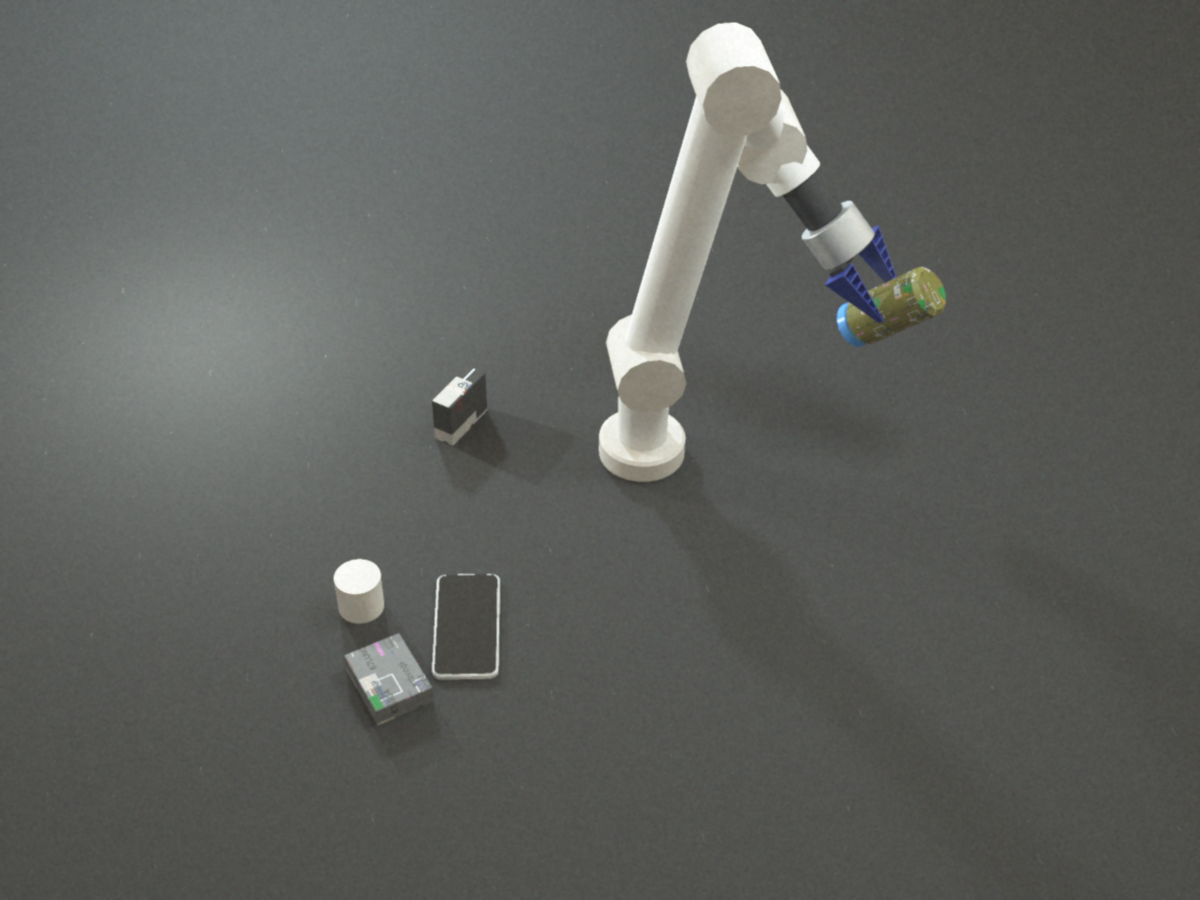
The jar at (894, 307) — depth?
Answer: Around 6.1 ft.
Estimate how far from the lens the box at (388, 679) is.
Answer: Around 5.5 ft.
Give me the range from the camera to point (1165, 708).
Answer: Around 5.6 ft.
Give the depth of the cylinder at (359, 591) relative to the camera.
Answer: Around 5.7 ft.
At what distance from the camera does point (488, 666) appear?
Answer: Around 5.7 ft.
Could you figure out which of point (711, 588) and point (118, 246) is farther away?
Answer: Point (118, 246).
What is the Euclidean distance between the box at (388, 679) and point (488, 666)?
Answer: Around 0.4 ft.
How much distance separates the camera from point (615, 429)?
Answer: Around 6.5 ft.
